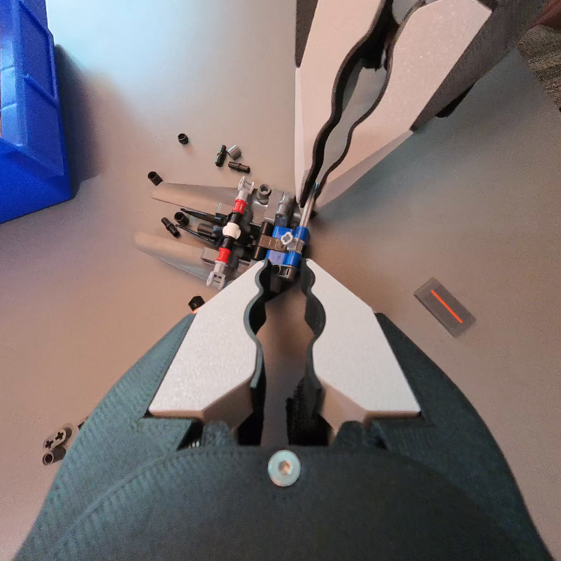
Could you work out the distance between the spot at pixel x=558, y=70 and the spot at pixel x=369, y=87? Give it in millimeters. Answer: about 1495 mm
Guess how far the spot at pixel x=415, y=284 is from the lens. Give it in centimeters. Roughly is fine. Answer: about 16 cm
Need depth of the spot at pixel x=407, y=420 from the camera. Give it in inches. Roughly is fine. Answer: about 2 in
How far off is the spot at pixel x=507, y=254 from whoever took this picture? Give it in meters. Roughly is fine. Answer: about 0.15 m
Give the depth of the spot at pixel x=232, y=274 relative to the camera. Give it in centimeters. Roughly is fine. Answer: about 16 cm
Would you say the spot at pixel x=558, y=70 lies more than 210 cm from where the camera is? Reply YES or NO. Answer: NO
